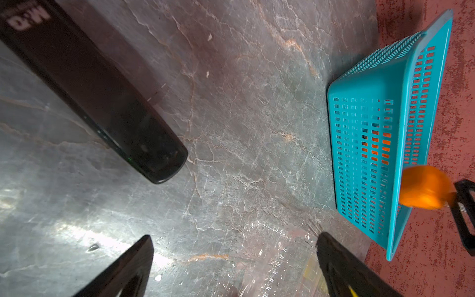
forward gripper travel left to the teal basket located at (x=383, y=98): 15 cm
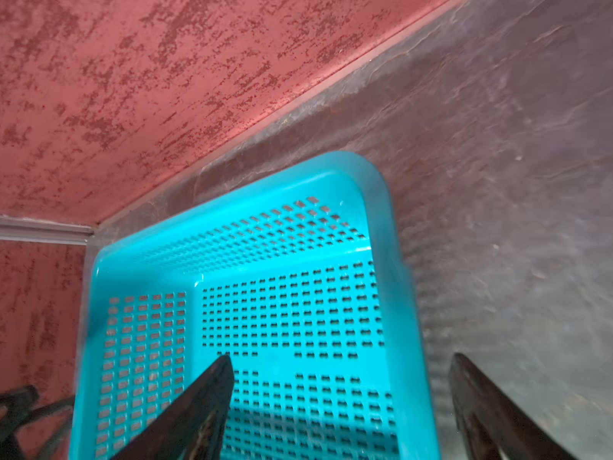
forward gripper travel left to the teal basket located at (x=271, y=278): 18 cm
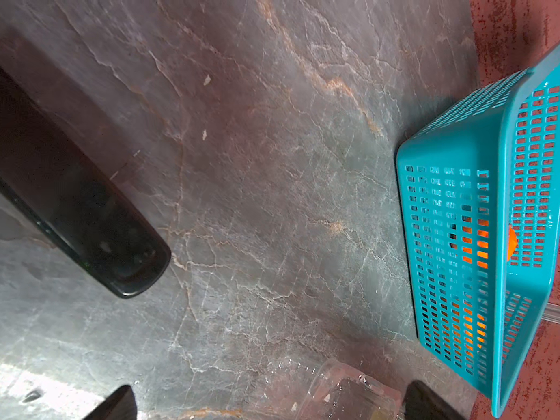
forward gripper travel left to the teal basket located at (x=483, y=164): 16 cm
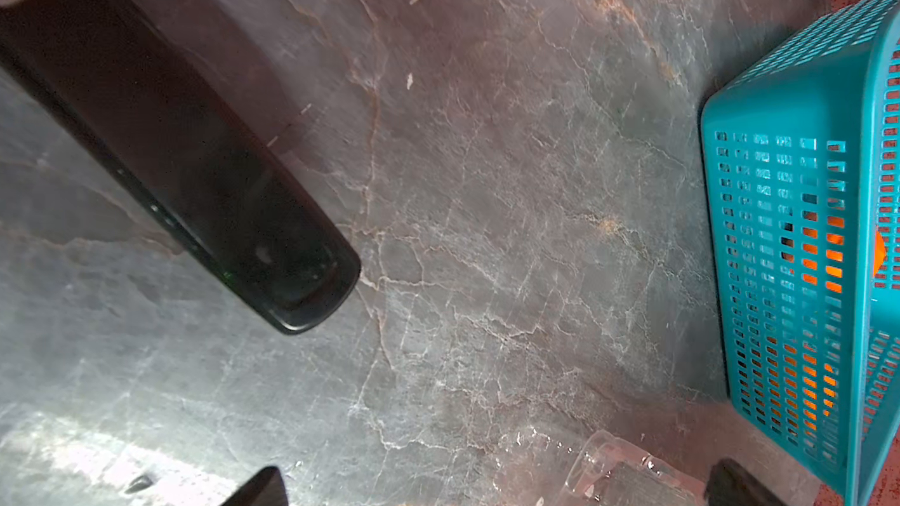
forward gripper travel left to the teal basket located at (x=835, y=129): 16 cm
